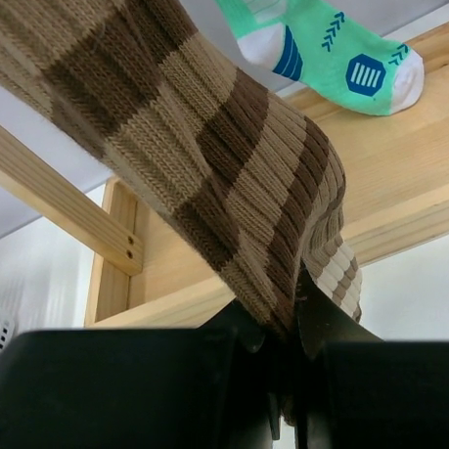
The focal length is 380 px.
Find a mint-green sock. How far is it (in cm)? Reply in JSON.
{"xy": [290, 32], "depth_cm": 40.7}
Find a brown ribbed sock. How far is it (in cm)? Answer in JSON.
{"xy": [107, 55], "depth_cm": 5.9}
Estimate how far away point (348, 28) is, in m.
0.426
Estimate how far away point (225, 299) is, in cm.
36.6
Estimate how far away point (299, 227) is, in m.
0.106
